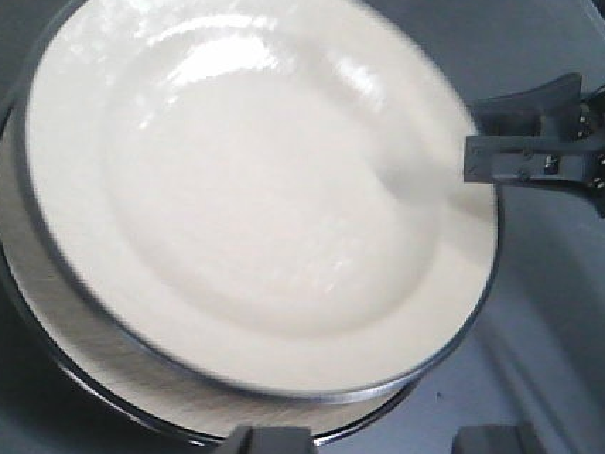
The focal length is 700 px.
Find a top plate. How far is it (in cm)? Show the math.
Pixel: (239, 181)
Edge pixels: (31, 189), (492, 189)
Span in pixels = 492 − 31 = 461 px
Actual span ≈ 21.9 cm
Distance = focal length × actual span / span in pixels = 700 × 21.9 / 461 = 33.3 cm
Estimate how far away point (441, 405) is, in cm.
41.2
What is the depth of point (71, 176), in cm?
28.5
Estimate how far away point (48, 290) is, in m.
0.267
